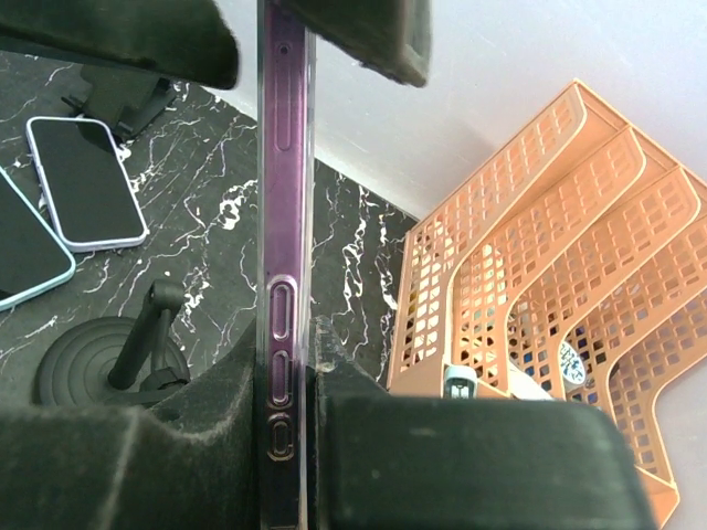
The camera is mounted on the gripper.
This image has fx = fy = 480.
Please give distance of the surface at (352, 140) from the surface at (151, 116). In centimeters, please.
26.8
quick q: the surface at (515, 183) under 69 centimeters from the cam? (Y/N)
Y
Give me the depth of the surface at (151, 116). In centimeters, please.
52.3
